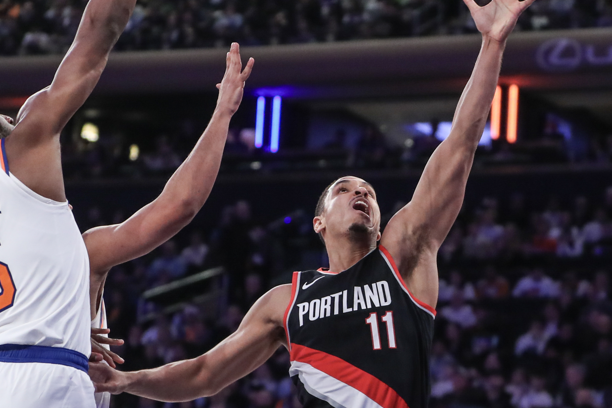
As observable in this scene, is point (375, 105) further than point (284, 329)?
Yes

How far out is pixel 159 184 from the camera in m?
23.8

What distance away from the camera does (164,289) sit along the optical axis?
2143cm

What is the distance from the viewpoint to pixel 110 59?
2267 centimetres

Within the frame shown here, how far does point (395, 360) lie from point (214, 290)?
16.5 m

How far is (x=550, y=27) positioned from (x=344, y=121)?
5271mm

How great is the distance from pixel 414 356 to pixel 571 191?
56.3ft

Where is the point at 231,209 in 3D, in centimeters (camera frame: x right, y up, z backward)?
(-116, -9, -2291)

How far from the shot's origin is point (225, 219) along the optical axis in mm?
22858

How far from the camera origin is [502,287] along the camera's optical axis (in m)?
19.3

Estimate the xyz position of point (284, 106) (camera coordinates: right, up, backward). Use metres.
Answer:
(-0.35, 1.64, -24.74)

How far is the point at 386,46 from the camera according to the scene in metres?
22.5

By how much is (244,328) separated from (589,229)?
49.0 feet

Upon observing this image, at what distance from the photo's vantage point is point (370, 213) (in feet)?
18.8

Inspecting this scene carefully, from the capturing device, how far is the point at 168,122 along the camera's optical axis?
26397mm

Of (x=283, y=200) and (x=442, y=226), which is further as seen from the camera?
(x=283, y=200)

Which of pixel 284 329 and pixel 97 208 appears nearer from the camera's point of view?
pixel 284 329

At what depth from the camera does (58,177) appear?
4750 millimetres

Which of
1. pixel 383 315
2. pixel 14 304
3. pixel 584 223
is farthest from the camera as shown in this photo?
pixel 584 223

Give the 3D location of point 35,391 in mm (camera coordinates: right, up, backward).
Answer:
(-829, -575, -4519)

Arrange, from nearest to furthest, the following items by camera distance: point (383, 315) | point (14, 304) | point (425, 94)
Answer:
1. point (14, 304)
2. point (383, 315)
3. point (425, 94)

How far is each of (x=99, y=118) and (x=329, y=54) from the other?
600 cm

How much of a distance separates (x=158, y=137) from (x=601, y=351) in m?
11.4
